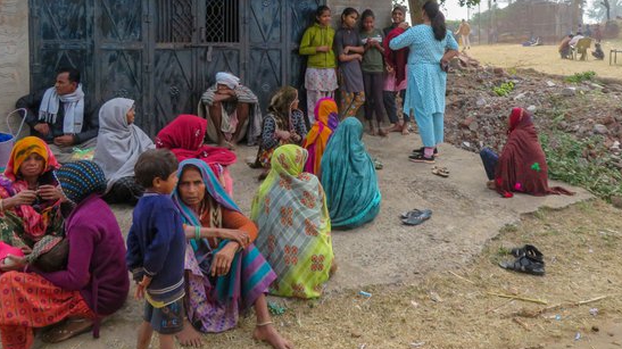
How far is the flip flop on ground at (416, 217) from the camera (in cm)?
525.4
